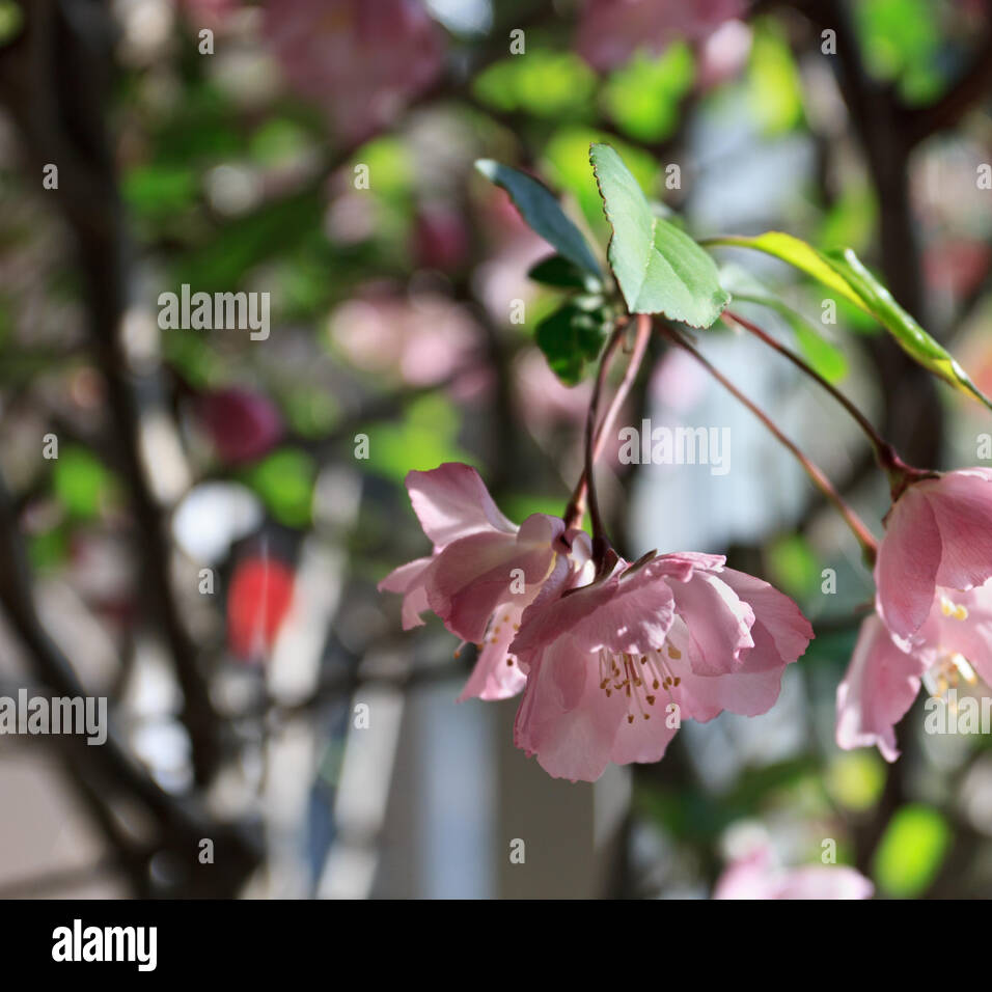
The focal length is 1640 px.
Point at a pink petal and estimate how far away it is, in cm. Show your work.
Position in the image: (908, 563)
Opposite edges: (900, 636), (917, 484)
Apparent span = sqrt((917 - 900)^2 + (636 - 484)^2) = 153 px
Real span ≈ 2.3 cm
Depth = focal length * real span / apparent span = 1640 * 2.3 / 153 = 24.7 cm
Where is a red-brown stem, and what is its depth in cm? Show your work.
Position in the image: (790, 445)
Opposite edges: (662, 324), (876, 548)
Apparent span = sqrt((876 - 662)^2 + (548 - 324)^2) = 310 px
Real span ≈ 4.9 cm
Depth = focal length * real span / apparent span = 1640 * 4.9 / 310 = 25.9 cm
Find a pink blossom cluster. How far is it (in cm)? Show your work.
Position in the image: (591, 629)
Opposite edges: (405, 565), (773, 698)
Apparent span = sqrt((773 - 405)^2 + (698 - 565)^2) = 391 px
Real span ≈ 5.8 cm
Depth = focal length * real span / apparent span = 1640 * 5.8 / 391 = 24.3 cm
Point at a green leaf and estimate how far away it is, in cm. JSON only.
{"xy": [868, 301], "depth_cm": 23.5}
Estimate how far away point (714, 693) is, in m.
0.25
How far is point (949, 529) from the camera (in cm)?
24.9
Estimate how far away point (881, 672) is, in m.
0.27
